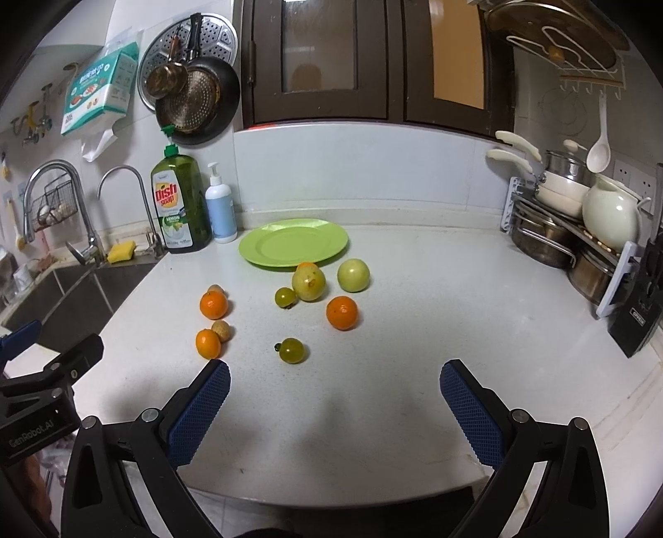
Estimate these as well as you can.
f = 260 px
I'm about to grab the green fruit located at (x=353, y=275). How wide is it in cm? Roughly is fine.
5 cm
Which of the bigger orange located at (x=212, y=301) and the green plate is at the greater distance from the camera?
The green plate
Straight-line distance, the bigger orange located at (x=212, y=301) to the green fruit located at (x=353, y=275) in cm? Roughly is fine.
20 cm
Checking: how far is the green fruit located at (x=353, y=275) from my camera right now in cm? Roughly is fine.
37 cm
